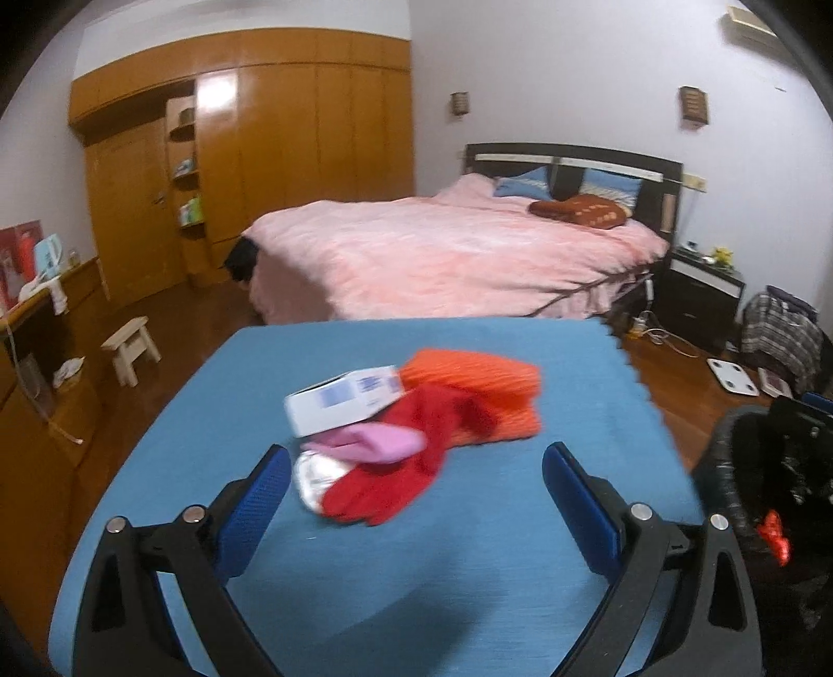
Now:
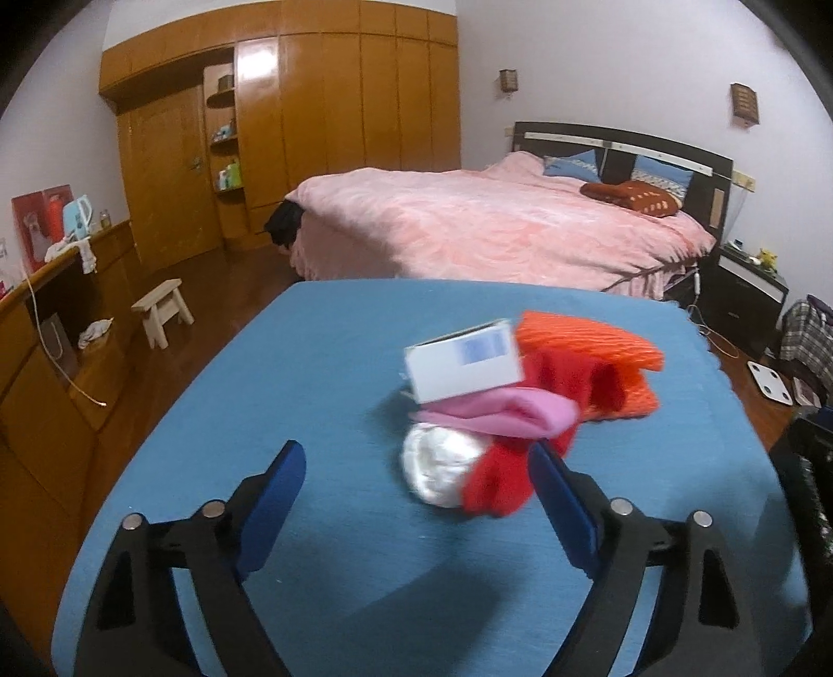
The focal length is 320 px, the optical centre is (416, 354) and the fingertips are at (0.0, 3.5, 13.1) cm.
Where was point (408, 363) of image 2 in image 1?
[288, 407]
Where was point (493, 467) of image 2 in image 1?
[355, 485]
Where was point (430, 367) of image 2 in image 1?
[304, 410]
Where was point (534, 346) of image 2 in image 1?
[417, 382]
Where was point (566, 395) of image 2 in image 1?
[420, 426]
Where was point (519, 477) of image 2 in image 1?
[383, 493]
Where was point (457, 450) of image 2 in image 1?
[327, 472]
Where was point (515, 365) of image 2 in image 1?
[368, 405]
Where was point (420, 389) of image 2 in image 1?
[299, 426]
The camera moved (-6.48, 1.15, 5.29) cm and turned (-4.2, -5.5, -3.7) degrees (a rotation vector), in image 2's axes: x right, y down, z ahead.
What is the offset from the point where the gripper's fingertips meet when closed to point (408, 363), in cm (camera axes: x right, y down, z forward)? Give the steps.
In image 1: (288, 407)
Lens distortion: too large to triangulate
Estimated depth ≈ 16.3 cm
Right of the camera = (x − centre x) × depth / focal length = (408 − 416) × 16.3 / 320 = -0.4 cm
Down from the camera = (y − centre y) × depth / focal length = (363 − 354) × 16.3 / 320 = 0.5 cm
From the fingertips = (right, down, depth) − fingertips = (-0.4, 0.5, 16.3) − (0.0, 3.5, 13.1) = (-0.4, -3.0, 3.2) cm
Between the fingers? no
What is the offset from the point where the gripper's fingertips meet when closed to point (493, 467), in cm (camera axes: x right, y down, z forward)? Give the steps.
In image 1: (355, 485)
Lens distortion: too large to triangulate
Estimated depth ≈ 14.1 cm
Right of the camera ≈ 3.6 cm
Down from the camera ≈ 5.3 cm
From the fingertips = (right, down, depth) − fingertips = (3.6, 5.3, 14.1) − (0.0, 3.5, 13.1) = (3.6, 1.8, 1.0) cm
Between the fingers? no
